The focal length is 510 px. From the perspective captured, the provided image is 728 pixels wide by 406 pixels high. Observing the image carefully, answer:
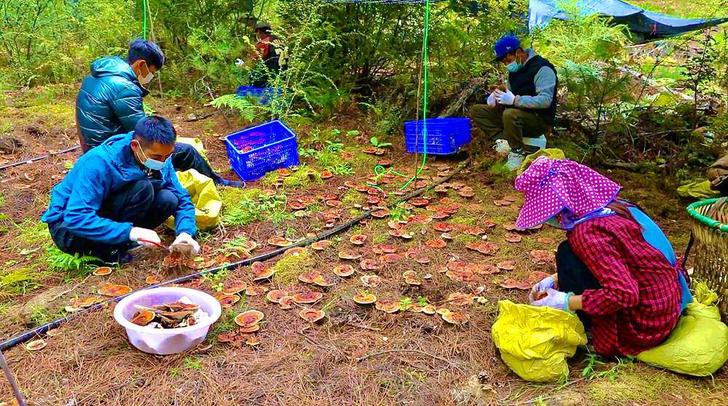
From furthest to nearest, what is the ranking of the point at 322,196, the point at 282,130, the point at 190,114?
1. the point at 190,114
2. the point at 282,130
3. the point at 322,196

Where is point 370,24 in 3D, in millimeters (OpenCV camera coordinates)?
(104, -2692, 7648)

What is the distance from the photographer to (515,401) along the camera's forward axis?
9.01 feet

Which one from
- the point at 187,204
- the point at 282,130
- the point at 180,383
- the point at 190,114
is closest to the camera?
the point at 180,383

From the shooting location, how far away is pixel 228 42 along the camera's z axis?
27.6 ft

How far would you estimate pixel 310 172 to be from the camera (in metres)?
5.90

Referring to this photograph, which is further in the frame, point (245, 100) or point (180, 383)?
point (245, 100)

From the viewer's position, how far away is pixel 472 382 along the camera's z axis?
114 inches

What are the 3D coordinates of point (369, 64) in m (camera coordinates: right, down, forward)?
(0.09, -2.19, 8.03)

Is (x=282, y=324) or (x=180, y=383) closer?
(x=180, y=383)

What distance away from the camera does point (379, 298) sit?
142 inches

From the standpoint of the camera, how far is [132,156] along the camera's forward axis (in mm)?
3762

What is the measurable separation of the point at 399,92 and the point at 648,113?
3.46 meters

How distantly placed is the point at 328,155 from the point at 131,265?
3058 mm

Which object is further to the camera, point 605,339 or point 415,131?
point 415,131

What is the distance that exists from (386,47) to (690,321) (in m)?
5.87

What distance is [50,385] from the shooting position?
2826 mm

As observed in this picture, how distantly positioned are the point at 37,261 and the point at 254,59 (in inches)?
186

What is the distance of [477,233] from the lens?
4629 millimetres

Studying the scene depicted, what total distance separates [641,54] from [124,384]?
8543 millimetres

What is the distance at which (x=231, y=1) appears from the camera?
346 inches

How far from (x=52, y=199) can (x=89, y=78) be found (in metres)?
1.52

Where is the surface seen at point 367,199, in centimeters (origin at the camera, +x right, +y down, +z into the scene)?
(3, -3, 539)
